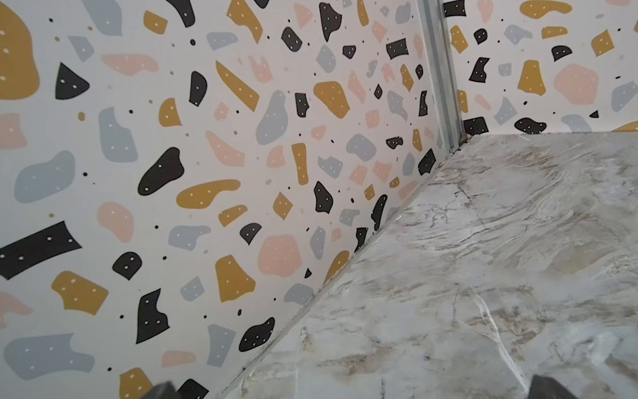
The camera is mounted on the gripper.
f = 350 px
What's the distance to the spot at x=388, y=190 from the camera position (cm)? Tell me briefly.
56.2 centimeters.

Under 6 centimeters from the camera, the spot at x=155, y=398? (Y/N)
N.

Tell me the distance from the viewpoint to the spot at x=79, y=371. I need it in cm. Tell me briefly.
It's about 31.6 centimeters away.

